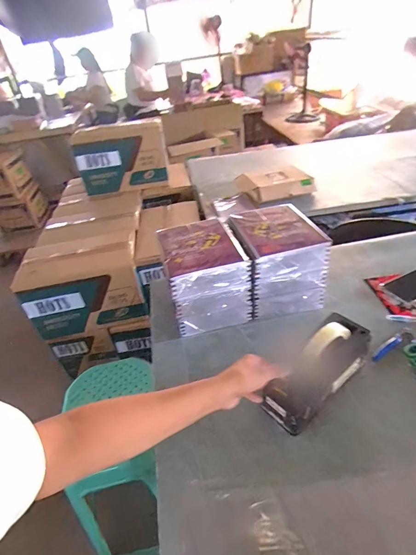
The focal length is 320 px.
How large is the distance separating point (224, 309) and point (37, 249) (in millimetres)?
1130

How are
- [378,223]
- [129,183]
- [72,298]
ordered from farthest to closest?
[129,183]
[72,298]
[378,223]

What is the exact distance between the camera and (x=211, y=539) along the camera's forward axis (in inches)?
16.04

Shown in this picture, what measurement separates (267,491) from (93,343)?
3.860 feet

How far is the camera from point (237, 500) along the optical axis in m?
0.438

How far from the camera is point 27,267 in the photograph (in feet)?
4.301

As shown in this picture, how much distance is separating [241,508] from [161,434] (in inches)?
6.07

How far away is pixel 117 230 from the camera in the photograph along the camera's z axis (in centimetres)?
153.5

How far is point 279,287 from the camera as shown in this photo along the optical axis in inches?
26.72

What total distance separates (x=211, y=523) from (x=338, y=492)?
0.588 feet

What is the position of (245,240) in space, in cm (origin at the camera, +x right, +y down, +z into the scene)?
(8.0, -7.9, 68.9)

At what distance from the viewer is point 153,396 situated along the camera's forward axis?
0.417m

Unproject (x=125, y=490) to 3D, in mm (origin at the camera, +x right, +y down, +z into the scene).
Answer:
(-278, 718, 1082)

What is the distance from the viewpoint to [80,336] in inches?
55.55

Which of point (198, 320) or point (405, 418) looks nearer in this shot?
point (405, 418)

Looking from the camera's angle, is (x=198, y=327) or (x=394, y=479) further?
(x=198, y=327)

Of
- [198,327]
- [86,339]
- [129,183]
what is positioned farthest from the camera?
[129,183]

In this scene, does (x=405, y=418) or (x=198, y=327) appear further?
(x=198, y=327)

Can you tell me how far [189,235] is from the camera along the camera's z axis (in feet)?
2.381

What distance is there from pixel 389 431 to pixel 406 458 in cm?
3.9

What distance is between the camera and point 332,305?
0.720 metres

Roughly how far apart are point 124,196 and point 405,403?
1.603m

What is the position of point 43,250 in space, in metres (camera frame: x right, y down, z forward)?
(-0.750, -0.125, 1.465)
